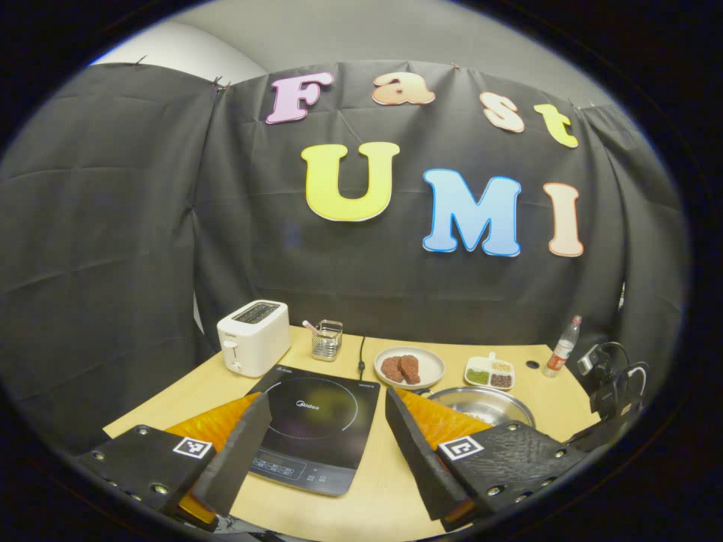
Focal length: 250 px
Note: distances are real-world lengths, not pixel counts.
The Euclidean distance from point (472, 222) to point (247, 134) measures 94.9 centimeters.
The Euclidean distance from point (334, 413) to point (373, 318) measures 48.0 centimeters.
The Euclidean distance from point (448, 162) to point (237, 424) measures 88.1 centimeters.
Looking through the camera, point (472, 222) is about 73.7 centimeters away.
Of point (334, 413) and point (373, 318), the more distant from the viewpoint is point (373, 318).
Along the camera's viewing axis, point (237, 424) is 8.8 centimeters out.
